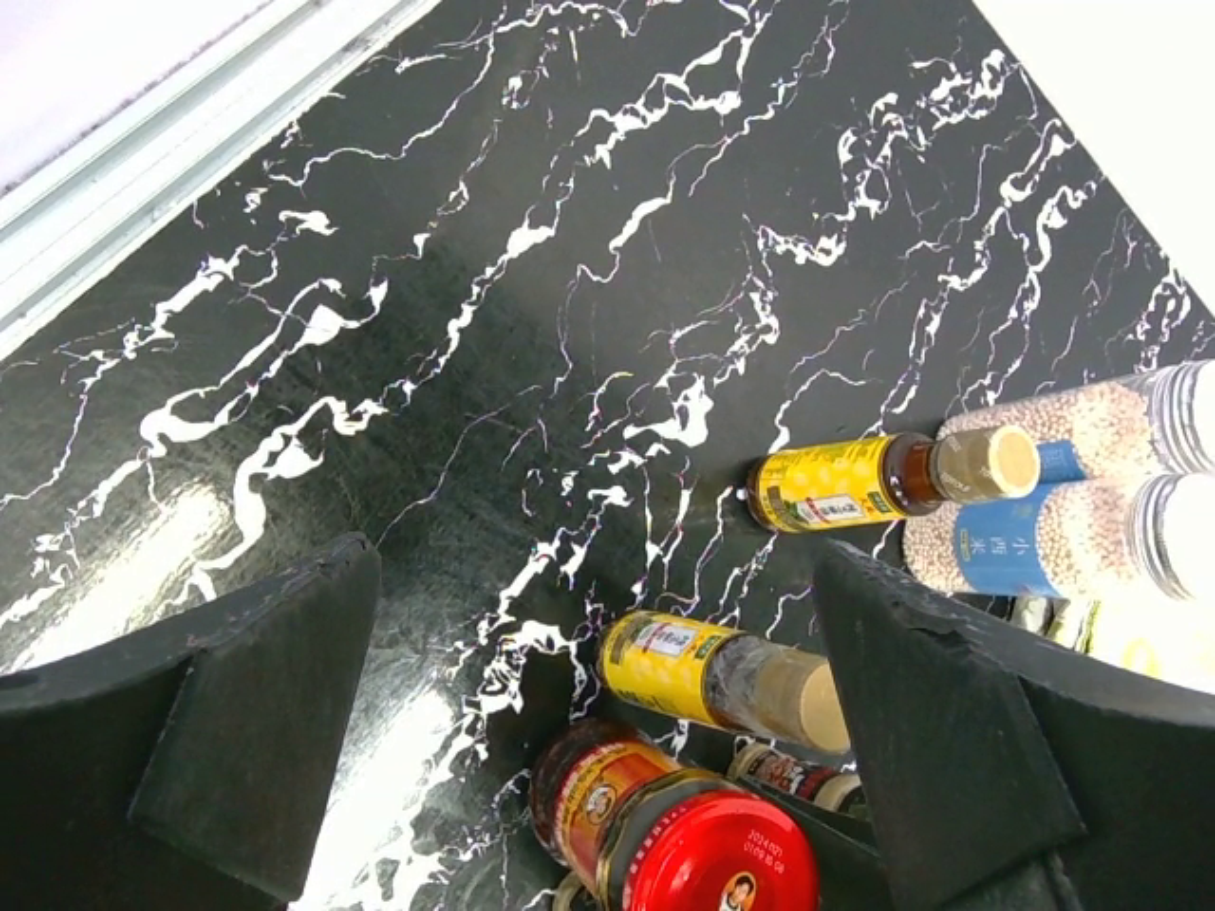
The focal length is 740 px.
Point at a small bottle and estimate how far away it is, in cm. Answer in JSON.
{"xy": [859, 483], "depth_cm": 32.5}
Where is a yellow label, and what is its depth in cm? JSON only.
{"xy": [817, 488], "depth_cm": 34.9}
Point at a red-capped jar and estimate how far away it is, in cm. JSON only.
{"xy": [655, 834], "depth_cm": 23.4}
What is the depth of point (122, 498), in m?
0.29
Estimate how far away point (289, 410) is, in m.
0.32
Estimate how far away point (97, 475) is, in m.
0.29
